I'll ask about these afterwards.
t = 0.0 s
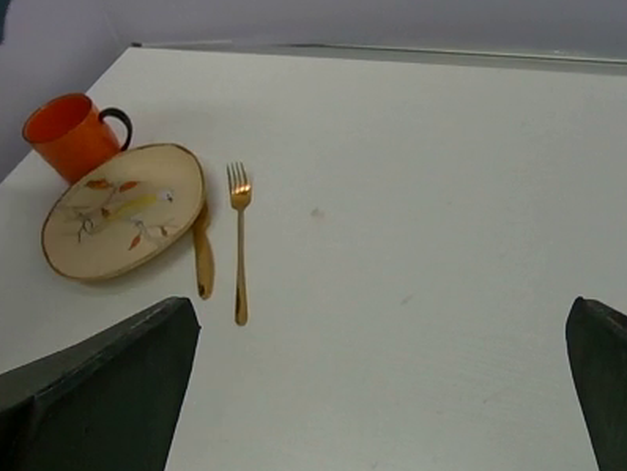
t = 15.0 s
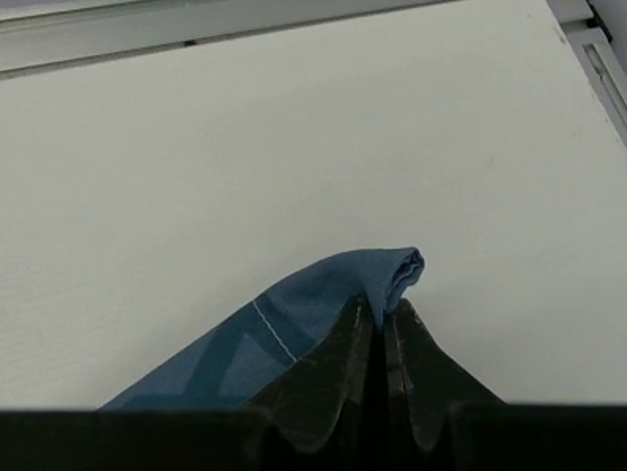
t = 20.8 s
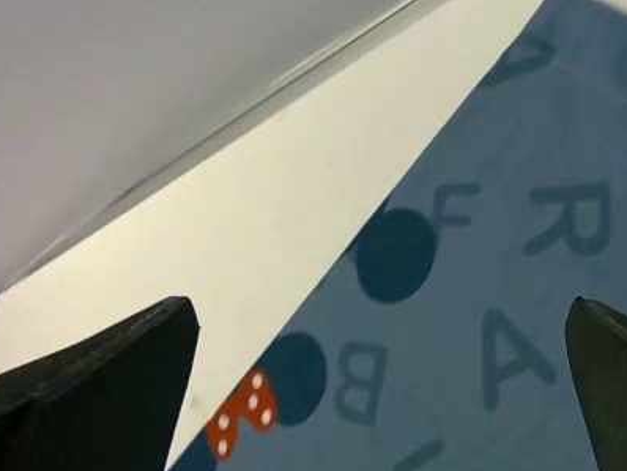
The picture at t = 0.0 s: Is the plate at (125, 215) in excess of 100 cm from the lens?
nope
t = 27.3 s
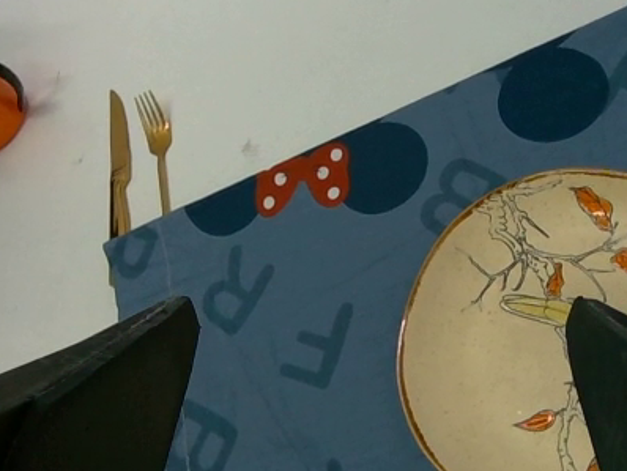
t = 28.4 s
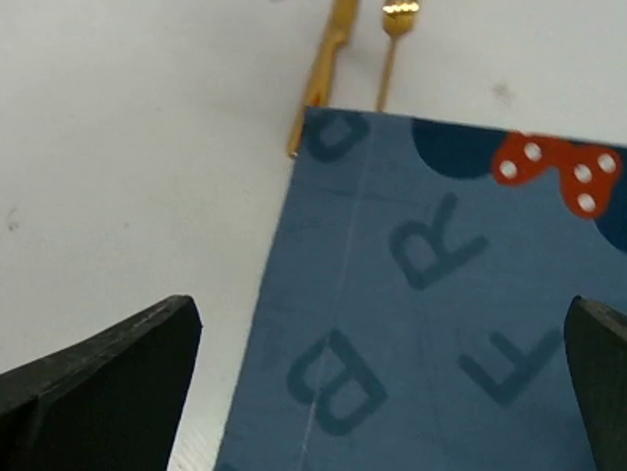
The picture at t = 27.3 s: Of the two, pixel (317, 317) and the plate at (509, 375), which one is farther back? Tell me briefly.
Pixel (317, 317) is further away.
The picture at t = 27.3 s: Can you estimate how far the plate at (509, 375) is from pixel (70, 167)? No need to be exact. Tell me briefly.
It comes to 45 cm.
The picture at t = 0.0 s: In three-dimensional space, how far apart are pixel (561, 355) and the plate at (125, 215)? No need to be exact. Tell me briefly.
roughly 50 cm
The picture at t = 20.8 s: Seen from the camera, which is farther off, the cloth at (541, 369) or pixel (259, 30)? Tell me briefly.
It would be pixel (259, 30).
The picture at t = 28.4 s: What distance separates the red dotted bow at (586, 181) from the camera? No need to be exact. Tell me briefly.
Around 38 cm.
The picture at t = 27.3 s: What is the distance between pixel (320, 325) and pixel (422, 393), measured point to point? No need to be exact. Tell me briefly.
Around 9 cm, point to point.
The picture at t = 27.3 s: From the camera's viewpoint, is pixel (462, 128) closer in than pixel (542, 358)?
nope
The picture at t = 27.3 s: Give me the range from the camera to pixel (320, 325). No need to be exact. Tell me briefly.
Around 41 cm.
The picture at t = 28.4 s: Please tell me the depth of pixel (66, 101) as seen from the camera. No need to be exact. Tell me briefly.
Maybe 49 cm.
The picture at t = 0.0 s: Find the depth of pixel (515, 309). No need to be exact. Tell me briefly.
That's 51 cm.
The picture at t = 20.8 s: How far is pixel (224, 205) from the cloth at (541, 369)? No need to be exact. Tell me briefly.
Best guess: 37 cm.
